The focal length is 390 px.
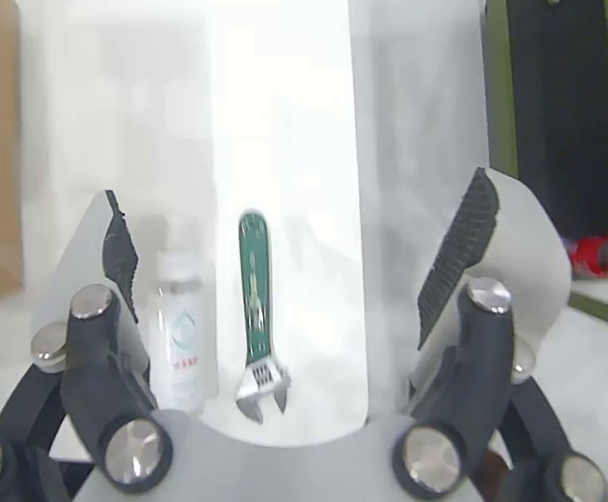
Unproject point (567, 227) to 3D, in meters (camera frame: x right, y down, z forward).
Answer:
(0.509, -0.042, 0.769)

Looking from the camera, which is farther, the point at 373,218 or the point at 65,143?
the point at 373,218

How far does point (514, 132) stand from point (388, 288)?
0.416 m

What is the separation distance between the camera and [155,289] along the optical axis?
1.015 ft

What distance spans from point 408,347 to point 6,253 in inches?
31.96

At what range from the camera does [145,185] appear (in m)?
0.297

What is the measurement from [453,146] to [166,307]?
75.7 cm

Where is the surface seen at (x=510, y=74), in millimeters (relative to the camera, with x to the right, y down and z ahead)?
(388, -328, 703)

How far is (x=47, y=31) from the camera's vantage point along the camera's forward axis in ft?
0.920

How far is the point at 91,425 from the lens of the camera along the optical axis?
6.9 centimetres

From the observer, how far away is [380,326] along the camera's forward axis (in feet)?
3.022

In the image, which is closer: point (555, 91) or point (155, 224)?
point (155, 224)

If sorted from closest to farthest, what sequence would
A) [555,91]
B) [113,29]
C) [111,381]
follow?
[111,381] → [113,29] → [555,91]

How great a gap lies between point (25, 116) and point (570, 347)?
1.099 meters

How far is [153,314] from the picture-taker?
312mm

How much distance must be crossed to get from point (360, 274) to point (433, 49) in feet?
2.478

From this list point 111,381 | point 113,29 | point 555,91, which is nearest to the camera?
point 111,381

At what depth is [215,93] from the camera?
28.4cm

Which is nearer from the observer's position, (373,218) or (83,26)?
(83,26)

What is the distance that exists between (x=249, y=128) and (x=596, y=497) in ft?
0.883

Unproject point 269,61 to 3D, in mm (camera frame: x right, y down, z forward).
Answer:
(-29, -141, 278)

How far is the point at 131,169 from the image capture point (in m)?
0.296

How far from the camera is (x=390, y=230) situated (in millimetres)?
891
